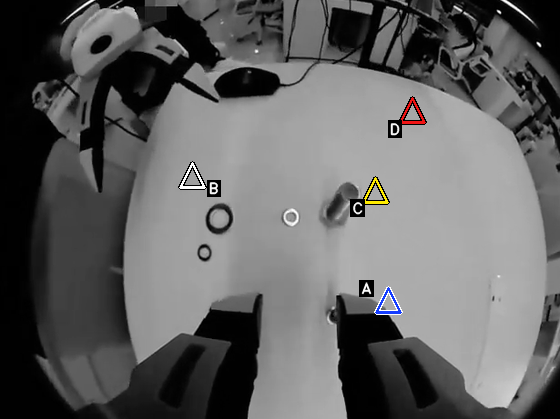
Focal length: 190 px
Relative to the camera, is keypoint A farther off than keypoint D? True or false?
false
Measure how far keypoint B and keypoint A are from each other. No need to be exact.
285 millimeters
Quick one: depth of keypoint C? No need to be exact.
215 millimeters
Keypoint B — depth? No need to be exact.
234 millimeters
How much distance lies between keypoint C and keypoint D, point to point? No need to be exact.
209 millimeters
